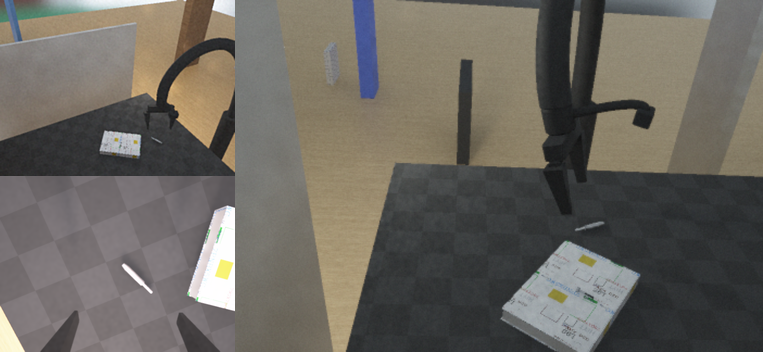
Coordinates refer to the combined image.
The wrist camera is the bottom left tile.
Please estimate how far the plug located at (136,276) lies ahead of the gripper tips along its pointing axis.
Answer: 4.4 centimeters.
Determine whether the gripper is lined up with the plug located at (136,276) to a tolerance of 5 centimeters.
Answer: Yep.
